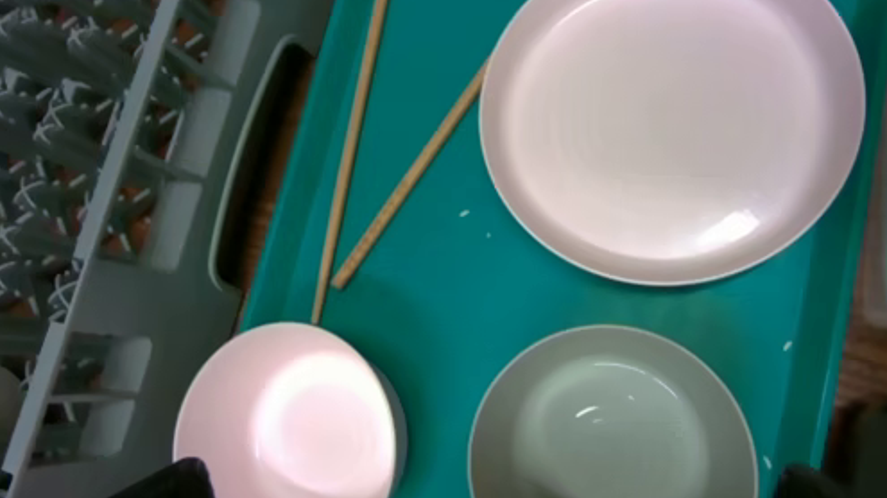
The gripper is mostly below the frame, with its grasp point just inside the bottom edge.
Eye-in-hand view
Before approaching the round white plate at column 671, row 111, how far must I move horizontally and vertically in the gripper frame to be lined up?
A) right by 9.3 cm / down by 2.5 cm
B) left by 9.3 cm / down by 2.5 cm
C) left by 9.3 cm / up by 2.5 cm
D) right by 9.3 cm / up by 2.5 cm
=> D
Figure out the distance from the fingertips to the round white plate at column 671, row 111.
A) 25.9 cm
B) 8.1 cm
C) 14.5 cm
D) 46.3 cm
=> A
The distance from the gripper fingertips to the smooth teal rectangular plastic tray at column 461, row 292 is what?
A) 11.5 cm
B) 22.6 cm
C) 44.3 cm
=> B
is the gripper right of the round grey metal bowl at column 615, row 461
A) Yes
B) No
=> B
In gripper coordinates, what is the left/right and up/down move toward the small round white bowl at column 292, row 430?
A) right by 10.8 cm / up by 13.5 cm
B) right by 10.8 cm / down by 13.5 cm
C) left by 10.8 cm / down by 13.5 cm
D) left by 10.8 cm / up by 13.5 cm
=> C
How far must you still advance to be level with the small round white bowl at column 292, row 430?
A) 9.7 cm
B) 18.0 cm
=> B
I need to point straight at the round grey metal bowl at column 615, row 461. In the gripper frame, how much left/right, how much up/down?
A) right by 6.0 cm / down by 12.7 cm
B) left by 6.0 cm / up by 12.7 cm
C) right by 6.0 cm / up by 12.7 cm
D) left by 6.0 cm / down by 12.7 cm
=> A
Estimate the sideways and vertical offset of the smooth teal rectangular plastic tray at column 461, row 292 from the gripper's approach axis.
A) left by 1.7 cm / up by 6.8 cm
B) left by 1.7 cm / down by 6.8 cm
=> B
